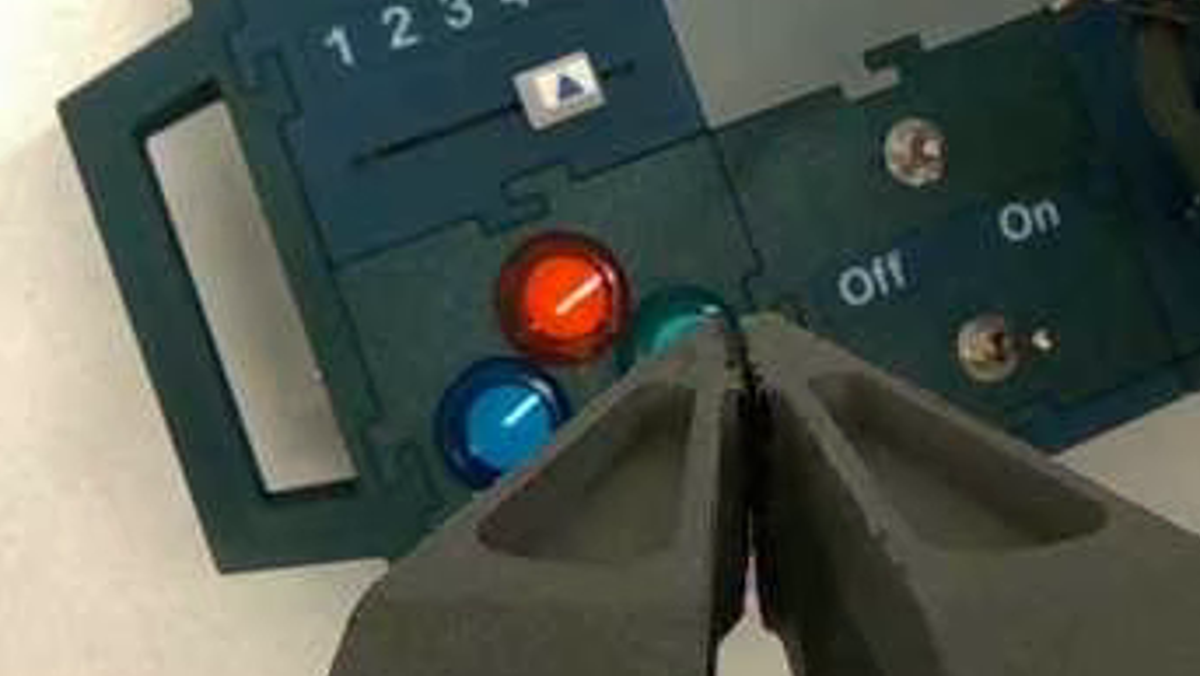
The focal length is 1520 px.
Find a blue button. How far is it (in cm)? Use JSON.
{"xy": [502, 415], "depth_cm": 35.5}
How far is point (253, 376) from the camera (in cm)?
43.5
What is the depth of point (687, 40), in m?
0.386
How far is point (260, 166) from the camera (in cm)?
36.1
